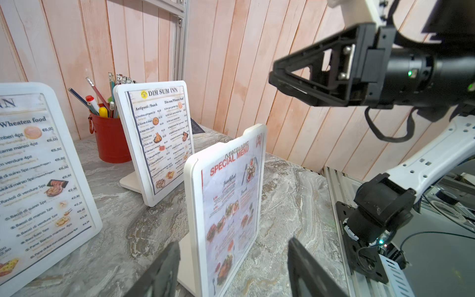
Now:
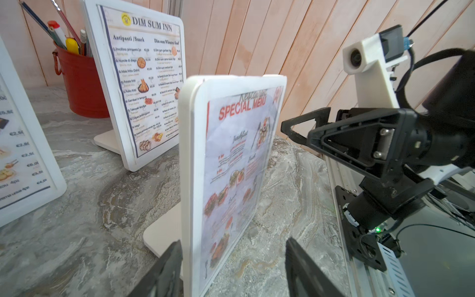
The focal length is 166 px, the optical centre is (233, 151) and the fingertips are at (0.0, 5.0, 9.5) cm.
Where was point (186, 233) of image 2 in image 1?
[195, 256]
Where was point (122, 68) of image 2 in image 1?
[142, 128]
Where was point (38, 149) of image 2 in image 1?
[85, 198]
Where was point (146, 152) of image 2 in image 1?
[161, 189]
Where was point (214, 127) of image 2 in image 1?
[207, 181]
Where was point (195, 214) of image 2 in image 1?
[201, 242]
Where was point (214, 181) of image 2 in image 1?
[212, 215]
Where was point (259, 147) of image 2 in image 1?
[250, 181]
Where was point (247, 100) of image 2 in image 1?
[231, 155]
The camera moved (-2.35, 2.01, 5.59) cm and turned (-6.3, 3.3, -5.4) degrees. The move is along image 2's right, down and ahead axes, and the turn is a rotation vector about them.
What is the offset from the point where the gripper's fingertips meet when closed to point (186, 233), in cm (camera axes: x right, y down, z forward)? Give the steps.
In image 1: (195, 256)
Lens distortion: small
Corrected for the turn = (195, 256) rotated by (6.3, -3.3, 5.4) degrees = (179, 229)
Shift in x = 179 - 186 = -7 px, too small to triangulate
Estimated depth ~ 11.6 cm
Right of the camera ~ -3.3 cm
Down from the camera ~ 5.3 cm
Offset = (right, down, depth) - fingertips = (-3.3, 5.3, 11.6) - (0.0, 5.0, 9.5) = (-3.3, 0.3, 2.1) cm
Would closing now pinch that exact spot? no
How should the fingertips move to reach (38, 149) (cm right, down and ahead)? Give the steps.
In image 1: (85, 198)
Lens distortion: small
Corrected for the turn = (85, 198) rotated by (6.3, -3.3, 5.4) degrees = (67, 166)
Shift in x = 67 - 38 = 29 px
Pixels from centre = 67 - 233 = -166 px
Depth = (focal length * move right - pixels from centre * move ahead) / shift = (166 * (-2.35) - (-166) * 5.59) / 29 = (-390.1 - (-927.94)) / 29 = 537.84 / 29 = 18.5 cm
Right of the camera = (x - centre x) * depth / focal length = (38 - 233) * 18.5 / 166 = -21.7 cm
Down from the camera = (y - centre y) * depth / focal length = (149 - 151) * 18.5 / 166 = -0.2 cm
Offset = (right, down, depth) - fingertips = (-21.7, -0.2, 18.5) - (0.0, 5.0, 9.5) = (-21.7, -5.2, 9.0) cm
Would closing now pinch that exact spot? no
